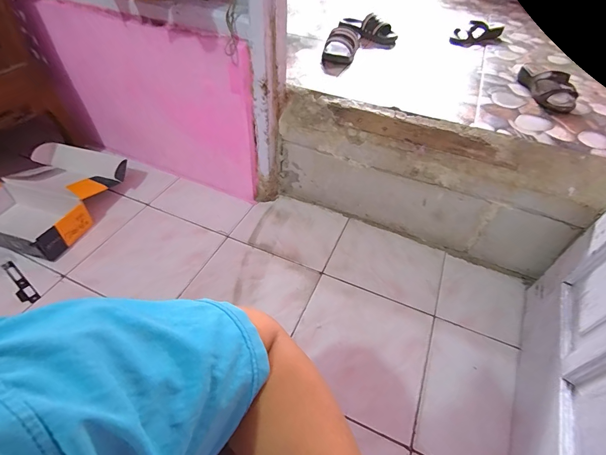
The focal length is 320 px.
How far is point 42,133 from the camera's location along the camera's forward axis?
3.425 feet

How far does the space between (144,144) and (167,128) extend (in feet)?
0.470

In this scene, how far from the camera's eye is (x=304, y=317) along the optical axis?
30.79 inches

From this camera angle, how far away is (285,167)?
3.304ft

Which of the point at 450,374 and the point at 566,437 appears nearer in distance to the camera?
the point at 566,437

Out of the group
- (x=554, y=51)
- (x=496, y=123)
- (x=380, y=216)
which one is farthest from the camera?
(x=554, y=51)

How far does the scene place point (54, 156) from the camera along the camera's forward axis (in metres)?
1.097

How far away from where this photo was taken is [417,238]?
3.147 feet

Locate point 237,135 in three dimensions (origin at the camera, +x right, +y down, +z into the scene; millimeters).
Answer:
(-192, -269, 934)

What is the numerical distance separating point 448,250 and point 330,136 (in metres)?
0.476

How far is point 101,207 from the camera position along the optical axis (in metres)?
1.004

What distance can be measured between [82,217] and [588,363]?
1.193 metres

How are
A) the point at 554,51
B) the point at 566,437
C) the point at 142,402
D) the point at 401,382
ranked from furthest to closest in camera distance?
the point at 554,51
the point at 401,382
the point at 566,437
the point at 142,402

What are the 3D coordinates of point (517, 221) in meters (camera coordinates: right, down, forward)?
(0.534, -0.015, 0.797)

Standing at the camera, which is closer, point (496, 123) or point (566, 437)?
point (566, 437)

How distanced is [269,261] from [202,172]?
456 millimetres

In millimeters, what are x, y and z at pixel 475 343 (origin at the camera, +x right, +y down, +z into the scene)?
(399, 269, 742)

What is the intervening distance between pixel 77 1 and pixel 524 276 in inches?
56.67

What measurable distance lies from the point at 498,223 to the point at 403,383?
46.7 centimetres

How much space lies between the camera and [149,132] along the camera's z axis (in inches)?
44.80

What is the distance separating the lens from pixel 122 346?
17.3 cm

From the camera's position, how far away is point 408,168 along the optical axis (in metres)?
0.830

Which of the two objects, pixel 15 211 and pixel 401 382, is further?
pixel 15 211
